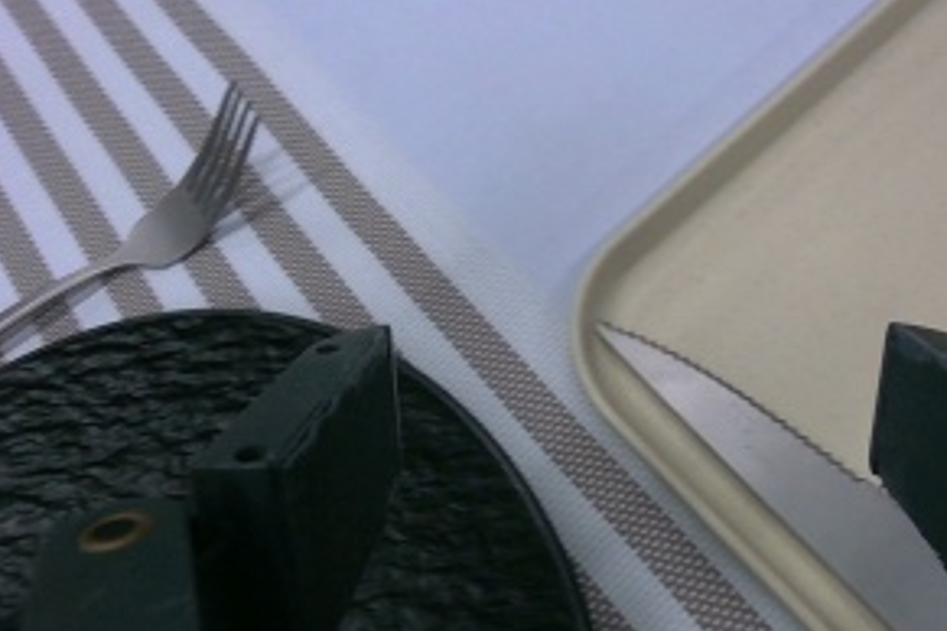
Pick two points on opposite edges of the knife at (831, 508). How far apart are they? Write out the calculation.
True span ≈ 1.9 cm
Opposite edges: (802, 537), (860, 480)
Apparent span = √((860 − 802)² + (537 − 480)²) = 81 px
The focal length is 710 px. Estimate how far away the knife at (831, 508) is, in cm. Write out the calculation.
Depth = focal length × true span / apparent span = 710 × 1.9 / 81 = 16.7 cm
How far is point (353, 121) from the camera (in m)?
0.231
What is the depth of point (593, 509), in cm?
17.0
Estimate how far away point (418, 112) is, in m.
0.228
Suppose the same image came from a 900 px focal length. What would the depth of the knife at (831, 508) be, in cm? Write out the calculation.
Depth = focal length × true span / apparent span = 900 × 1.9 / 81 = 21.1 cm
